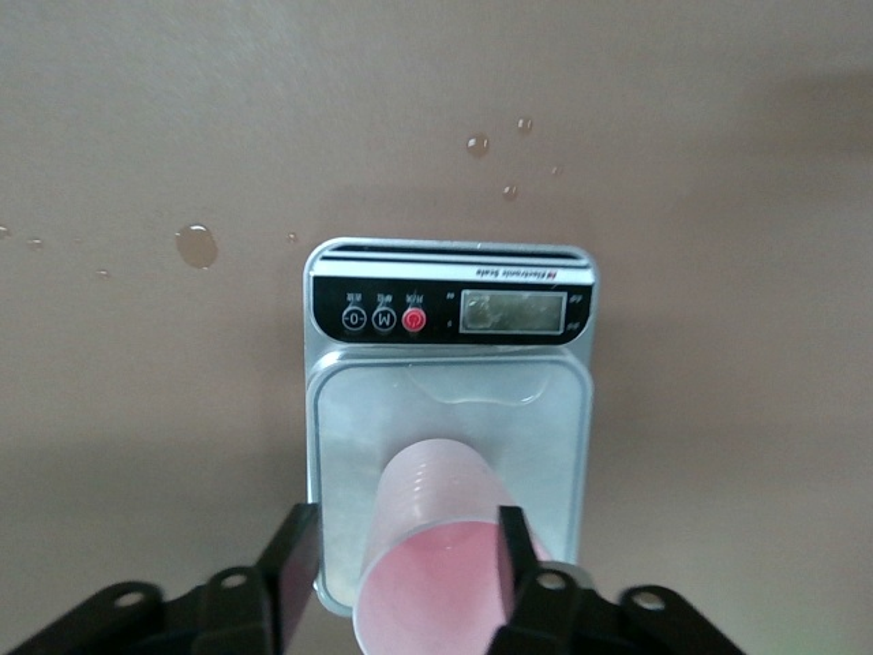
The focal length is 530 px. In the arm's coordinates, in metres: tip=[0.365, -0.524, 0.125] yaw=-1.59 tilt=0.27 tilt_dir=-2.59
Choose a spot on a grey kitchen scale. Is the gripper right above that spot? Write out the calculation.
Grey kitchen scale: pixel (450, 410)
Going straight down, the gripper lands at: (389, 398)
Offset right in the picture ~ 0.031 m
Offset up in the picture ~ -0.009 m
Picture right, in the arm's axes = (cos(yaw), sin(yaw)) = (cos(-1.59), sin(-1.59)) = (-0.019, -1.000)
Picture up, in the arm's axes = (-sin(yaw), cos(yaw)) = (1.000, -0.019)
Move = offset right * picture right + offset up * picture up = 0.031 * (-0.019, -1.000) + (-0.009) * (1.000, -0.019) = (-0.010, -0.031) m
Goal = tip + move = (0.365, -0.524) + (-0.010, -0.031) = (0.355, -0.555) m
Distance to move = sqrt((-0.010)**2 + (-0.031)**2) = 0.033 m
Lined up (within 0.02 m)? 0.033 >= 0.02, so no
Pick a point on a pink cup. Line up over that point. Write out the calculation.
Pink cup: pixel (437, 546)
Going straight down, the gripper lands at: (389, 398)
Offset right in the picture ~ 0.014 m
Offset up in the picture ~ -0.033 m
Picture right, in the arm's axes = (cos(yaw), sin(yaw)) = (cos(-1.59), sin(-1.59)) = (-0.019, -1.000)
Picture up, in the arm's axes = (-sin(yaw), cos(yaw)) = (1.000, -0.019)
Move = offset right * picture right + offset up * picture up = 0.014 * (-0.019, -1.000) + (-0.033) * (1.000, -0.019) = (-0.033, -0.013) m
Goal = tip + move = (0.365, -0.524) + (-0.033, -0.013) = (0.332, -0.537) m
Distance to move = sqrt((-0.033)**2 + (-0.013)**2) = 0.035 m
Lined up to begin with (within 0.02 m)? 0.035 >= 0.02, so no
